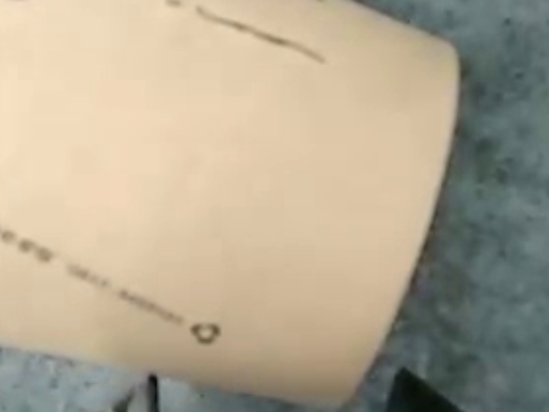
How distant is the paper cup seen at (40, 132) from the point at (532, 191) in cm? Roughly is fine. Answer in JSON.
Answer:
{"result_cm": 9}
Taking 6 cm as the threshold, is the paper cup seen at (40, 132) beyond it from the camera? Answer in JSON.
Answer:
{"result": true}
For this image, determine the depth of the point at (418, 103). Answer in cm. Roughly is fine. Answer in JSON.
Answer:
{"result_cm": 10}
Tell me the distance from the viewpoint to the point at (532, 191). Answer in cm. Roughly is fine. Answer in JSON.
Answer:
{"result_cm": 15}
